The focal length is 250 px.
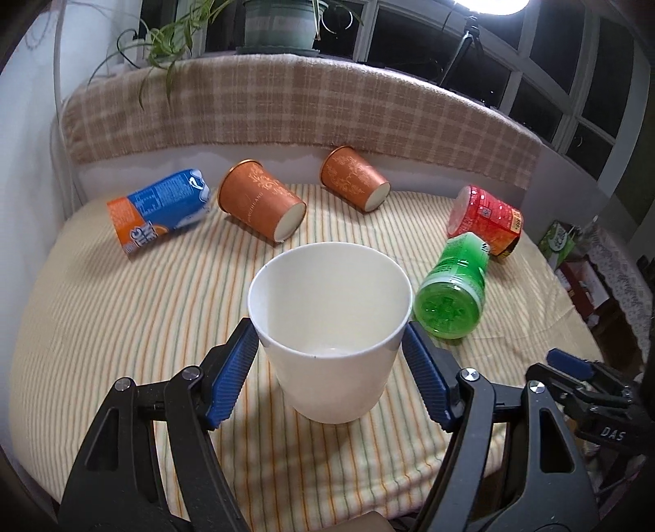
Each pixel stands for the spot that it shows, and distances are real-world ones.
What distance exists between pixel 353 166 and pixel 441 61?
1.092 meters

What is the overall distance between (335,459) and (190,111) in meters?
0.417

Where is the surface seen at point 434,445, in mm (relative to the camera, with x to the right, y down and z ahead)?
(84, 147, 147)

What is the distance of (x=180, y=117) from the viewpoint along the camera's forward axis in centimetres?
26.8

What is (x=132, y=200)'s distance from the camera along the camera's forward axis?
0.662 ft

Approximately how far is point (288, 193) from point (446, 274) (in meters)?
0.173

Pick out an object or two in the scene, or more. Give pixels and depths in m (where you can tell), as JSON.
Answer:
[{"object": "white cup", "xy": [329, 339], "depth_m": 0.166}, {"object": "potted plant", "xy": [278, 24]}, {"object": "striped tablecloth", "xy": [122, 327], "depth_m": 0.170}, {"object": "checked cloth", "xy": [286, 107], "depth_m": 0.295}, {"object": "red drink can", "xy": [484, 218], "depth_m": 0.283}, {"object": "green tea bottle", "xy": [452, 293], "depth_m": 0.188}]

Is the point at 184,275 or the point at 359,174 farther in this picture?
the point at 359,174

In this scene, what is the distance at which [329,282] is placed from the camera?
0.486ft

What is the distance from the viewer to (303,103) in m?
0.295

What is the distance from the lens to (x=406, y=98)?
0.302 meters

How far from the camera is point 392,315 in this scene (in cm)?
12.8

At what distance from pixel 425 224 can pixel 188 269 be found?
1.050 feet

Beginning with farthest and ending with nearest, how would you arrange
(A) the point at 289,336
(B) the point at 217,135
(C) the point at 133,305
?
(B) the point at 217,135 → (C) the point at 133,305 → (A) the point at 289,336

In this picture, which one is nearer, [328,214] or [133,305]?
[133,305]

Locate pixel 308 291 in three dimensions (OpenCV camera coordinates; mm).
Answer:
(-12, 19, 148)

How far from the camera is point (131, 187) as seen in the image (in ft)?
1.051

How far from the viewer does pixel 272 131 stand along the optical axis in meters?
0.317
